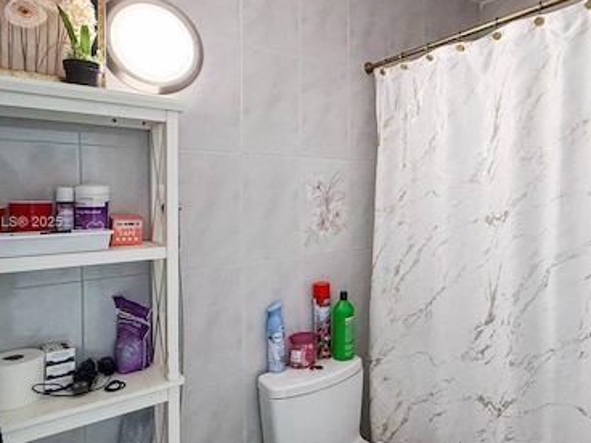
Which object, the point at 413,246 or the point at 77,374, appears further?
the point at 413,246

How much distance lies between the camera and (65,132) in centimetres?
122

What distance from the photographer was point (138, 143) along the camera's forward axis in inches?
51.4

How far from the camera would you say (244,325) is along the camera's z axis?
1.49 meters

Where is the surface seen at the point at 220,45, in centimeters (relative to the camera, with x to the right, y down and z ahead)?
(-21, -53, 143)

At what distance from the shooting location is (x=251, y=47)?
4.84 ft

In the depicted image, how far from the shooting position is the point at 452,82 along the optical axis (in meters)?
1.42

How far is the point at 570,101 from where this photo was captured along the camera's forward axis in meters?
1.09

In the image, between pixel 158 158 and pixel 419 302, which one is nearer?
pixel 158 158

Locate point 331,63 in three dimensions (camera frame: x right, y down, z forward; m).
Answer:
(0.15, -0.58, 1.65)

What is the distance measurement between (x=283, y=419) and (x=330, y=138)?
96 centimetres

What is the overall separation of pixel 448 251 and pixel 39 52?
1243 millimetres

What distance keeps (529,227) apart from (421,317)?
519 mm

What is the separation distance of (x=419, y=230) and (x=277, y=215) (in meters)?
0.50

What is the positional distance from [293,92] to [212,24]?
317mm

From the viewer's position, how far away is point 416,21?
187 centimetres

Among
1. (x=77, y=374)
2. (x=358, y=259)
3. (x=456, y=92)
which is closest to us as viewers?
(x=77, y=374)

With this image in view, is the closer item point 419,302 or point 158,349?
point 158,349

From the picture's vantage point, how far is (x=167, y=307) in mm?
1155

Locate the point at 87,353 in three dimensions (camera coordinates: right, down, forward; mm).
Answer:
(-514, 339, 1256)

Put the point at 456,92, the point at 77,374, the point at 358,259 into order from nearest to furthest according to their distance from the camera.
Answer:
the point at 77,374, the point at 456,92, the point at 358,259

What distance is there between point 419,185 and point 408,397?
30.5 inches

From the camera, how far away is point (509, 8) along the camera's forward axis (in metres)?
1.92
